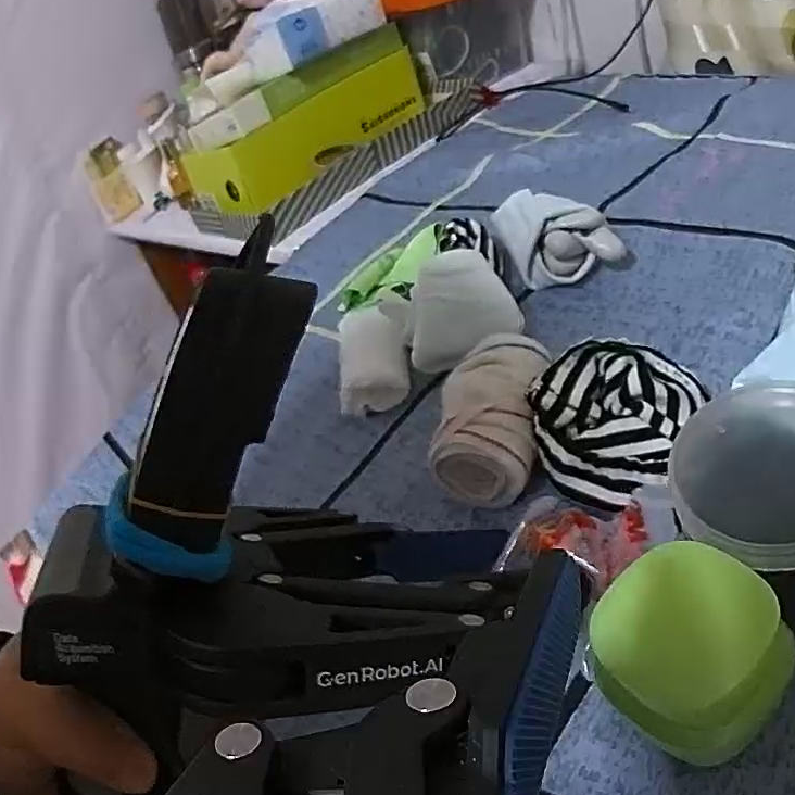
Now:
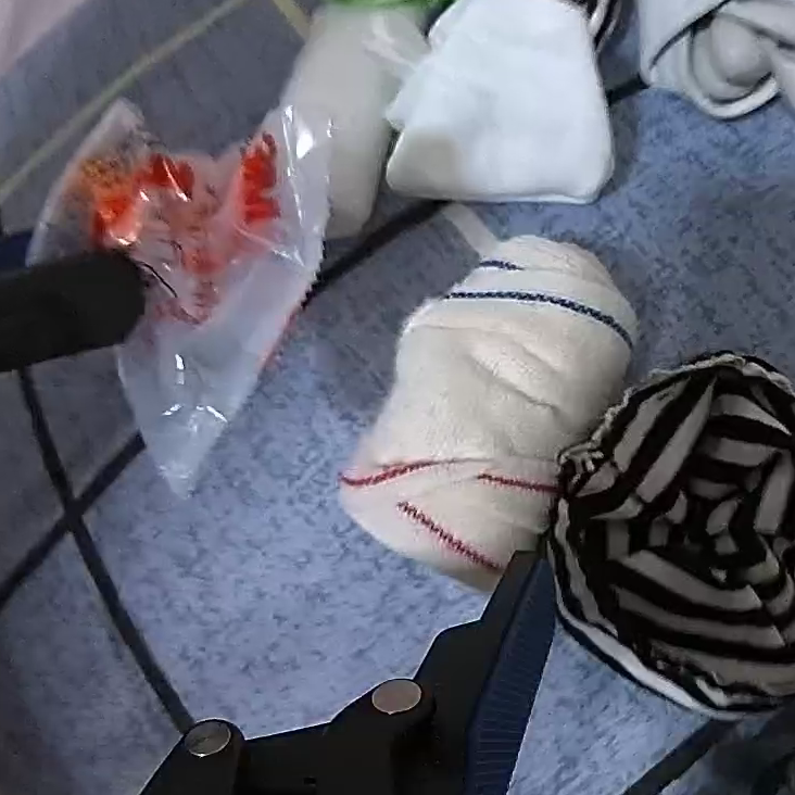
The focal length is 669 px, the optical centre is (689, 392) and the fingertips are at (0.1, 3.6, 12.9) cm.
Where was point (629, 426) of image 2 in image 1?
[555, 375]
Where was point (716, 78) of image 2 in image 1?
[559, 262]
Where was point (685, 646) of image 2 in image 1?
[609, 446]
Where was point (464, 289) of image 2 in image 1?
[460, 365]
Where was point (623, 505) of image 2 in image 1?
[564, 412]
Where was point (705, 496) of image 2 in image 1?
[602, 394]
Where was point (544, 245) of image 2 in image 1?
[495, 336]
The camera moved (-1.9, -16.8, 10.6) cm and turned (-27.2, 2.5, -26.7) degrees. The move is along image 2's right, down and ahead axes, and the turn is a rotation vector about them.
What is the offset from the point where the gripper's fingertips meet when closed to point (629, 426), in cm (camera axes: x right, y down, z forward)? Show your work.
Same point in image 1: (555, 375)
Lens distortion: small
Corrected for the turn = (555, 375) rotated by (27.2, -2.5, 26.7) degrees = (609, -45)
Disparity in y = -45 - 426 = -471 px
Pixels from centre = -45 - 392 = -437 px
Depth = (focal length * move down - pixels from centre * move ahead) / disparity = (669 * (-16.8) - (-437) * 10.6) / (-471) = (-11239.2 - (-4632.2)) / (-471) = -6607 / (-471) = 14.0 cm
Right of the camera = (x - centre x) * depth / focal length = (629 - 689) * 14.0 / 669 = -1.3 cm
Down from the camera = (y - centre y) * depth / focal length = (426 - 392) * 14.0 / 669 = 0.7 cm
From the fingertips = (right, down, depth) - fingertips = (-1.3, 0.7, 14.0) - (0.1, 3.6, 12.9) = (-1.4, -2.9, 1.1) cm
Would closing now pinch that exact spot? no
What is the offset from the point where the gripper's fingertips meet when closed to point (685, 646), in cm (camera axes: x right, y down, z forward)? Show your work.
Same point in image 1: (609, 446)
Lens distortion: small
Corrected for the turn = (609, 446) rotated by (27.2, -2.5, 26.7) degrees = (633, 70)
Disparity in y = 70 - 646 = -576 px
Pixels from centre = 70 - 392 = -322 px
Depth = (focal length * move down - pixels from centre * move ahead) / disparity = (669 * (-16.8) - (-322) * 10.6) / (-576) = (-11239.2 - (-3413.2)) / (-576) = -7826 / (-576) = 13.6 cm
Right of the camera: about -0.1 cm
Down from the camera: about 5.4 cm
From the fingertips = (right, down, depth) - fingertips = (-0.1, 5.4, 13.6) - (0.1, 3.6, 12.9) = (-0.2, 1.8, 0.7) cm
Would closing now pinch that exact spot? no
